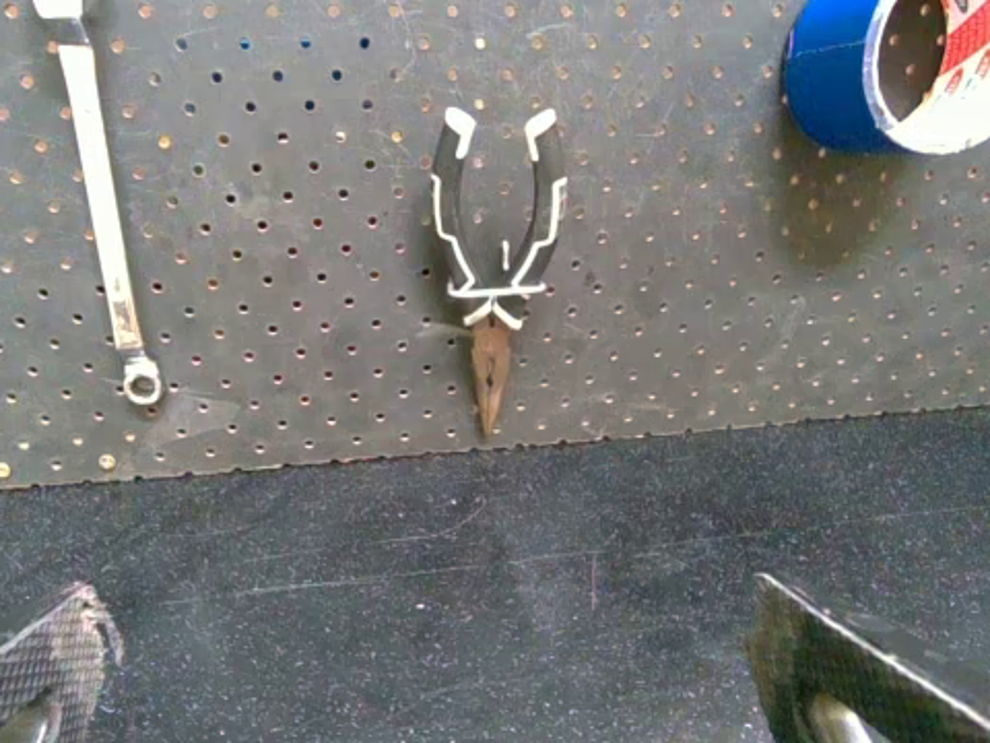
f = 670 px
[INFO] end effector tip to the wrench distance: 28 cm
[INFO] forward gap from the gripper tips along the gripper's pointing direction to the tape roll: 31 cm
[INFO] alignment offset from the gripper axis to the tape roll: Right 23 cm, up 6 cm
